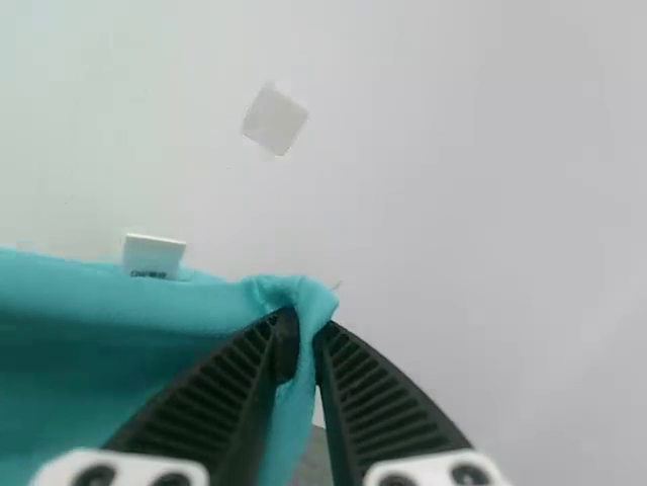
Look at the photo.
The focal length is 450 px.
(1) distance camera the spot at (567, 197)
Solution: About 59.9 centimeters.
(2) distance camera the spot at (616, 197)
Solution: About 60.3 centimeters.
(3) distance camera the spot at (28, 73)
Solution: About 48.1 centimeters.
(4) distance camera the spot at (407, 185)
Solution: About 57.8 centimeters.
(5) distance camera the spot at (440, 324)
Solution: About 65.9 centimeters.
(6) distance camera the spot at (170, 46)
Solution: About 48.9 centimeters.
